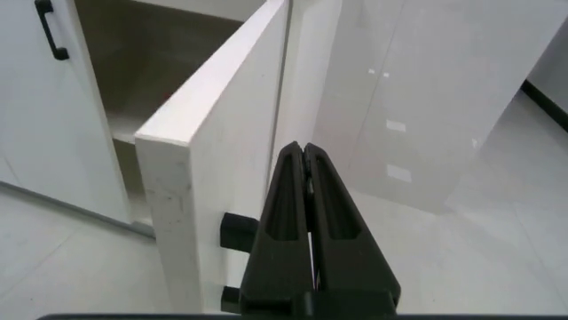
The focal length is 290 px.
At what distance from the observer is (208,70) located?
0.436 ft

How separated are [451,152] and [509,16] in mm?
465

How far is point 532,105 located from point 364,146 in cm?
186.1

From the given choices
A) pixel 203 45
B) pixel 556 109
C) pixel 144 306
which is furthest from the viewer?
pixel 556 109

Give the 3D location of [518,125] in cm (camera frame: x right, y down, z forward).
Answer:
(154.2, -23.6, 187.1)

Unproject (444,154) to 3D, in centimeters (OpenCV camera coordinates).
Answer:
(61.5, -2.9, 109.6)

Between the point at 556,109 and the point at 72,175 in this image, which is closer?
the point at 72,175

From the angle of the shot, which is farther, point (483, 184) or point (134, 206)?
point (483, 184)

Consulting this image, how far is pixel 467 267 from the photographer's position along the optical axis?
1020 mm

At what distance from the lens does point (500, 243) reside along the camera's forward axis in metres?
1.12

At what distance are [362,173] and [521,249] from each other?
2.153 feet

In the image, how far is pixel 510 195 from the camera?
52.69 inches

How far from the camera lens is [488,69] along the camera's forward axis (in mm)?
899

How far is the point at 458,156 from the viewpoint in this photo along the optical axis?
1087 mm

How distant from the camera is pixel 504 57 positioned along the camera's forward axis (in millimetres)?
870

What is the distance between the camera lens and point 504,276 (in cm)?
100.4

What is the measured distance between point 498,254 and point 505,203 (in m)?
0.34

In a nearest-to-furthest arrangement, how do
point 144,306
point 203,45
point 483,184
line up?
point 144,306 < point 203,45 < point 483,184

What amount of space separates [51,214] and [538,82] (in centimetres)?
339.5

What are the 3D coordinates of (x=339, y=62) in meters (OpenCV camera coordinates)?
(0.201, -0.349, 1.019)

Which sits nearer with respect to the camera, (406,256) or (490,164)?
(406,256)

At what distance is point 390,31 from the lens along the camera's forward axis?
91.8 centimetres

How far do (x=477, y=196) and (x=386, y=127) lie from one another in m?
0.60
